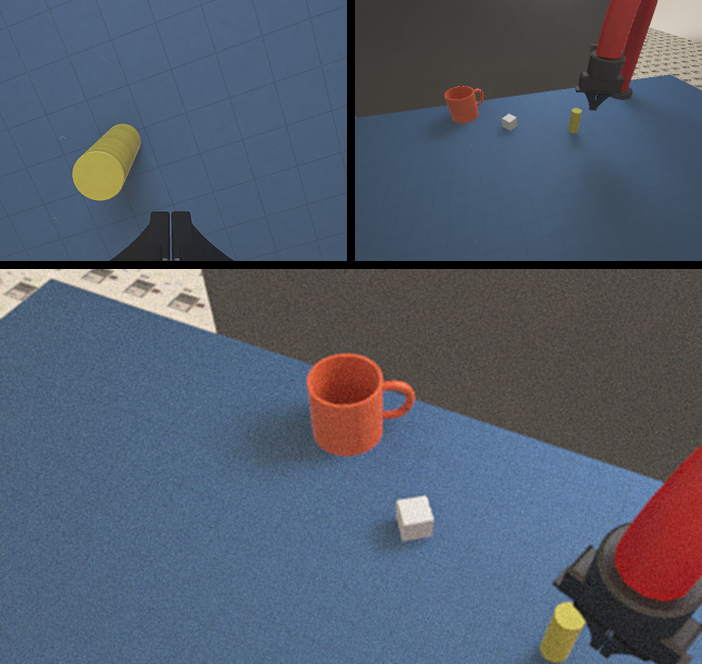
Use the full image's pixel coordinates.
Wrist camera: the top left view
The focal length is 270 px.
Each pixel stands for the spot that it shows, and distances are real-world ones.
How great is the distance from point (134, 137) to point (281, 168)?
111 mm

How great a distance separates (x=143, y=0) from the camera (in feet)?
0.596

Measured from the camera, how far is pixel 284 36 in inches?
7.35

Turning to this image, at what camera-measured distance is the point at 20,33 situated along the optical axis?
0.611 feet

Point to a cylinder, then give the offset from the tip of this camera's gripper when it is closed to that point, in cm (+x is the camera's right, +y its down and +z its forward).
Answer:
(107, 163), offset (-3.1, -2.4, 1.0)

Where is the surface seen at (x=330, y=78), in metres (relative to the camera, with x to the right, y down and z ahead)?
(0.108, -0.036, 0.193)

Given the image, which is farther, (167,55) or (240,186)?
(240,186)

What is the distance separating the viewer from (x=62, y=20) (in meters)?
0.184

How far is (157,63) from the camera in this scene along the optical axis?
19.1 cm

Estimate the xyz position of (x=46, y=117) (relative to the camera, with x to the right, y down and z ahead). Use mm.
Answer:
(-93, -9, 199)

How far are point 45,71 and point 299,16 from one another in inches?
6.98

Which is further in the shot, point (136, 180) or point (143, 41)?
point (136, 180)

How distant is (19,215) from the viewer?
0.216 meters

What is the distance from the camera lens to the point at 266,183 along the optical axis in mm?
210

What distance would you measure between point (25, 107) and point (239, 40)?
6.27 inches

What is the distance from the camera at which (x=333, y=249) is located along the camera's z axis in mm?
222

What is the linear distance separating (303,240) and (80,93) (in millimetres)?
205
